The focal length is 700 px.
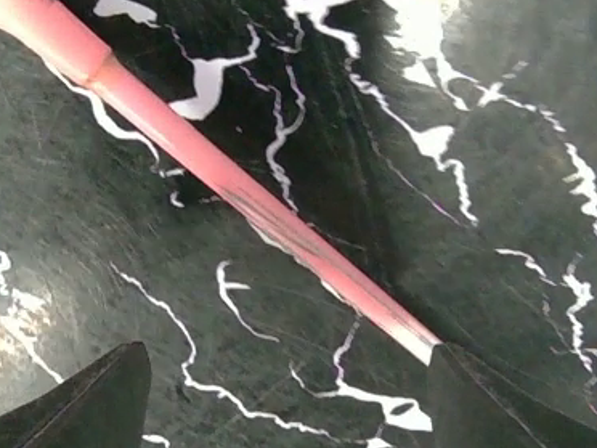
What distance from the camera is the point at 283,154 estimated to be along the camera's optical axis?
5.85 inches

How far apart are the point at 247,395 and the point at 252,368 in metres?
0.010

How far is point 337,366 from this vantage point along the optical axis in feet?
0.600

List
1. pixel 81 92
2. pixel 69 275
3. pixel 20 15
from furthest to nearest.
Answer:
pixel 69 275, pixel 81 92, pixel 20 15

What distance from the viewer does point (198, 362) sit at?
0.583 ft

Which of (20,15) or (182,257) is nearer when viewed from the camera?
(20,15)

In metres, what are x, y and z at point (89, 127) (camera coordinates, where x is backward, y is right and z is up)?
(-0.142, -0.043, 0.019)

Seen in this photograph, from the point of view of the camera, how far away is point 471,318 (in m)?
0.178

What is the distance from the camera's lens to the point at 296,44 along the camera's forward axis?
0.448ft

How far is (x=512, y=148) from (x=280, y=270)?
0.194 feet

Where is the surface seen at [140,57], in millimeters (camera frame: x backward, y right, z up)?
(-135, -30, 32)

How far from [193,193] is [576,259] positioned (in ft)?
0.310

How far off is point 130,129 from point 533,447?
98mm

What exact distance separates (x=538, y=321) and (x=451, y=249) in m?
0.036

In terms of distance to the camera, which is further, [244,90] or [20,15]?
[244,90]

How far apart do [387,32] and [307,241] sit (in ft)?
0.158

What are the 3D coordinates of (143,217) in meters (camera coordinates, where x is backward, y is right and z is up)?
(-0.154, -0.034, 0.001)

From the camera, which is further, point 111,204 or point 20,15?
point 111,204

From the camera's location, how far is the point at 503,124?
149 mm

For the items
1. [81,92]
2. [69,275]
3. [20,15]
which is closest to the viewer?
[20,15]

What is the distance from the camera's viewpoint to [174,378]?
180mm

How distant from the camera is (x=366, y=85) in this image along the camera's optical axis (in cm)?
14.2

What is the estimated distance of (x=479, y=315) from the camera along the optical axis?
17.7cm
